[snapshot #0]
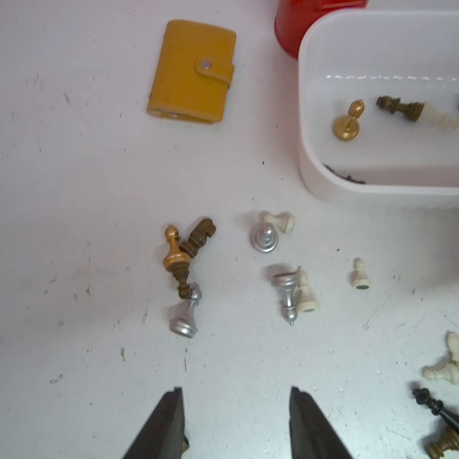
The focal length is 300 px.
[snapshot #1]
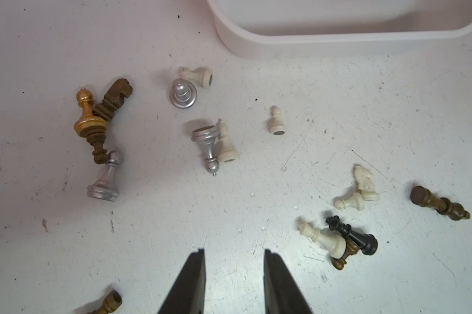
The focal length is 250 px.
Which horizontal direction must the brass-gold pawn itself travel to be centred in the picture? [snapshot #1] right
